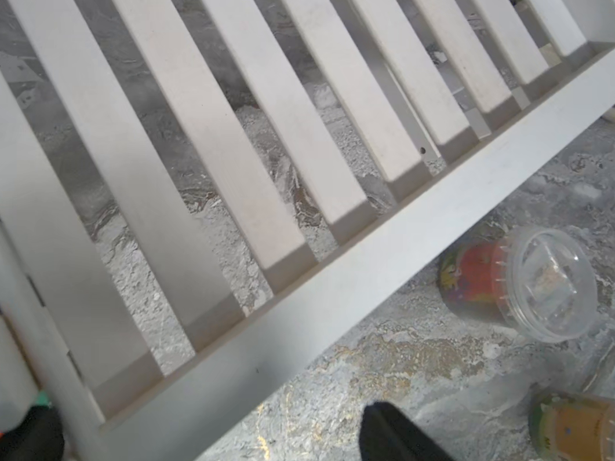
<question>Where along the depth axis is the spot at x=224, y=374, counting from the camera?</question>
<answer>112 mm.</answer>
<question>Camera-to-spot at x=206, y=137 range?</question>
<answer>120 mm.</answer>
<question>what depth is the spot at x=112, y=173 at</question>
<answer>105 mm.</answer>
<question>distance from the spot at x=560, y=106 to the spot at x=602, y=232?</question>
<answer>290 mm.</answer>
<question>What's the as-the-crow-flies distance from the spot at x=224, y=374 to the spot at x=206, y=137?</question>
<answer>68 mm.</answer>
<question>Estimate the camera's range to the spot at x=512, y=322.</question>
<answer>290 mm.</answer>
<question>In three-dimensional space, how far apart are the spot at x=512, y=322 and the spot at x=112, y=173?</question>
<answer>268 mm.</answer>
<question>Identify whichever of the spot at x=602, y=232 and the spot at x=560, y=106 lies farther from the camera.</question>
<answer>The spot at x=602, y=232.</answer>
